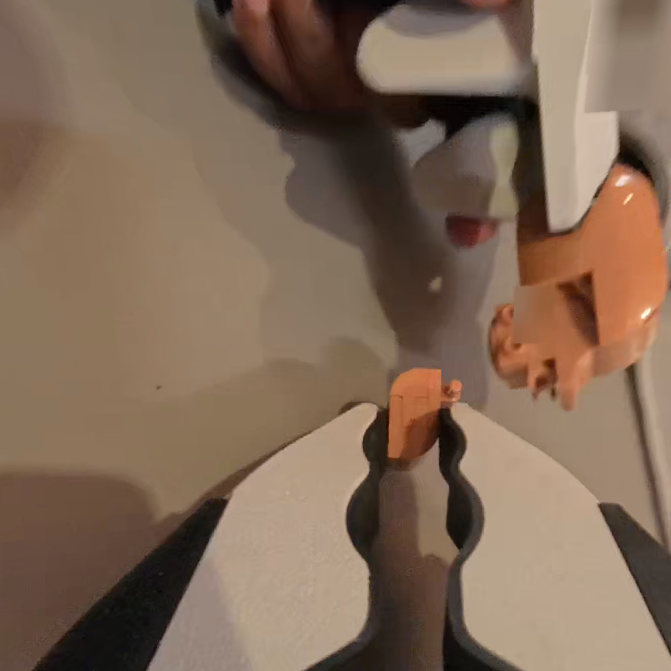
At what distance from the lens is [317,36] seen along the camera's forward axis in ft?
0.628

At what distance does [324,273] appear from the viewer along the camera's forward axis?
0.649 ft

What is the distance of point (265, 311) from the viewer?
183mm

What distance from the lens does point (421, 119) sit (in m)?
0.201

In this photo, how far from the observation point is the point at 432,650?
139mm

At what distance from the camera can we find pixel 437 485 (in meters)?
0.167

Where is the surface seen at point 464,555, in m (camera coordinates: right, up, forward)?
(0.020, -0.034, 0.077)

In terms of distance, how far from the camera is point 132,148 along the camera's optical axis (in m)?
0.201

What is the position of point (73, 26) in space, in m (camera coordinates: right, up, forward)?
(-0.081, 0.095, 0.219)

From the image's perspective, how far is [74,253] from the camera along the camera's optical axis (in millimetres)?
175

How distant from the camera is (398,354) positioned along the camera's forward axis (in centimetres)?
18.9

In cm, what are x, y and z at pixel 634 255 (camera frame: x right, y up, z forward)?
(6.7, 1.7, 12.0)
